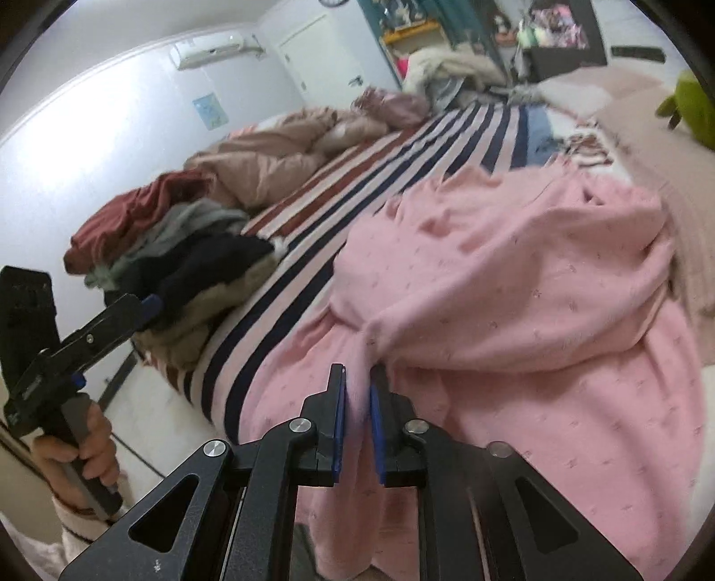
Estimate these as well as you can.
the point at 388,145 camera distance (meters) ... 0.81
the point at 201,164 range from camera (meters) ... 0.60
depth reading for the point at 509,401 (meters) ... 0.13
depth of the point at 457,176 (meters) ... 0.36
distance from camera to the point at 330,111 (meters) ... 0.97
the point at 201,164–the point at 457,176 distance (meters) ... 0.65
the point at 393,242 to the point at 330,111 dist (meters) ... 1.03
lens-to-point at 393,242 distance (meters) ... 0.27
